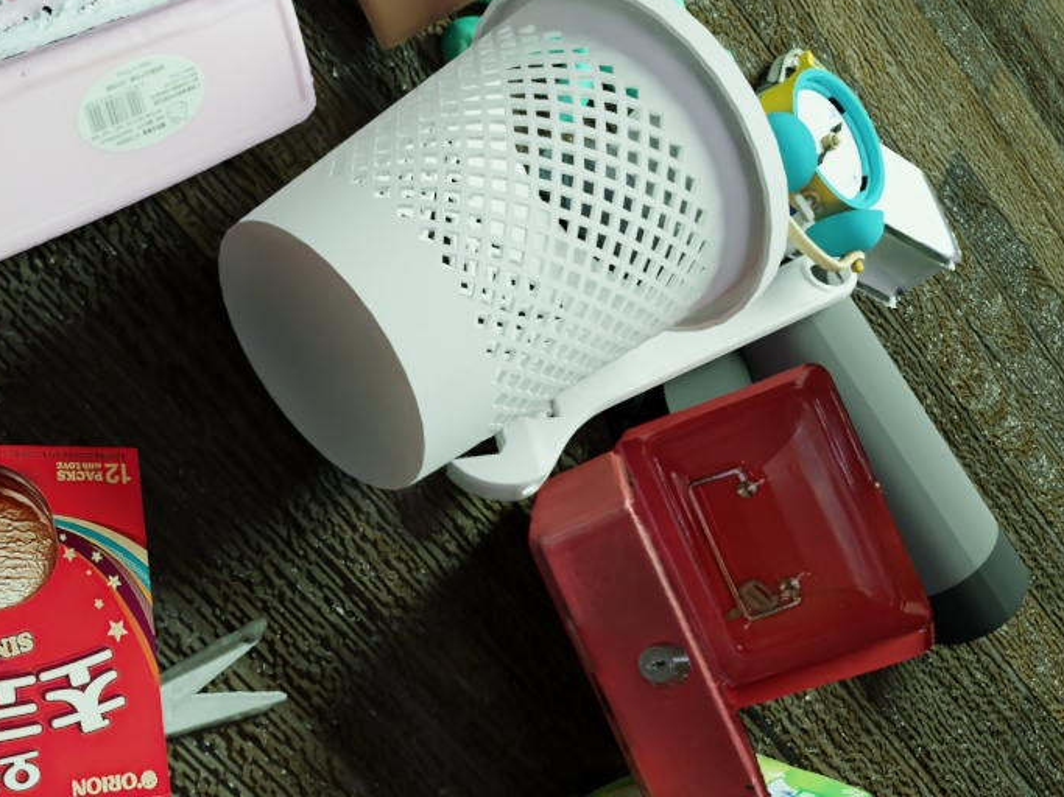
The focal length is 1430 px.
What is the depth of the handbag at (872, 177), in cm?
94.1
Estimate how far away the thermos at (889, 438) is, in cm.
86.8
